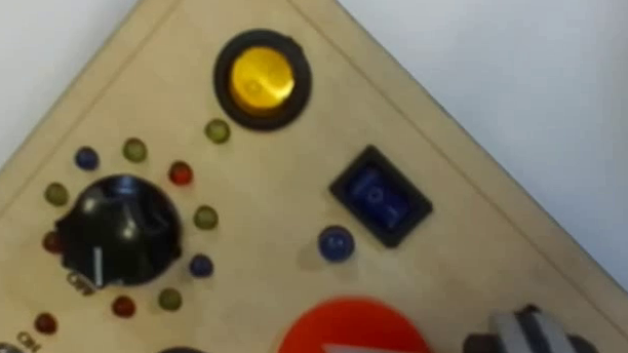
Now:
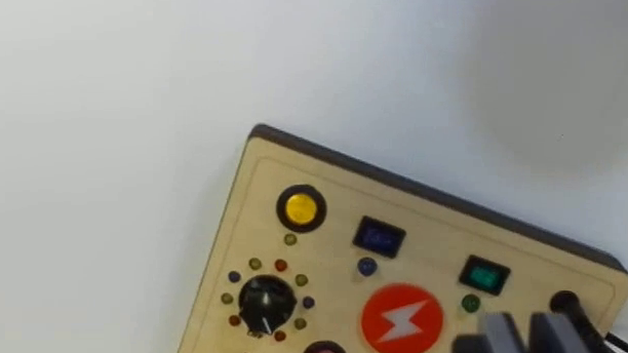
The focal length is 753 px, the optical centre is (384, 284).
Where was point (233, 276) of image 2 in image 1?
[85, 157]
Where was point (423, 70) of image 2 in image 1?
out of view
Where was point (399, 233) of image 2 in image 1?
[420, 206]
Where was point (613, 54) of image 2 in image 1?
out of view
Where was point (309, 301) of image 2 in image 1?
[204, 264]
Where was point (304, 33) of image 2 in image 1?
out of view
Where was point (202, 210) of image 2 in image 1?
[97, 41]
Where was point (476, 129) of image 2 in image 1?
[623, 97]
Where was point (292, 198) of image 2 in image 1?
[255, 53]
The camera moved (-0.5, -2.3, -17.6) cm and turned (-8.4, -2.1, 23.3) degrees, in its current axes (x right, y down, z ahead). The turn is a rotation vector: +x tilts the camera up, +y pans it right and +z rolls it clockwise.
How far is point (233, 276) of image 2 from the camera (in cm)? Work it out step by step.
Same point in image 1: (85, 157)
Lens distortion: small
Corrected for the turn = (85, 157) rotated by (8.4, 2.1, -23.3) degrees = (61, 172)
Shift in x = 61 − 233 = -172 px
Pixels from centre = 61 − 384 = -323 px
Depth = (focal length × move right − pixels from centre × move ahead) / shift = (753 × (-0.5) − (-323) × (-17.6)) / (-172) = (-376.5 − 5684.8) / (-172) = -6061.3 / (-172) = 35.2 cm
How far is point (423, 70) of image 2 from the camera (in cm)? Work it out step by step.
Same point in image 1: out of view, so can't triangulate
Depth by eye ≈ 34.5 cm
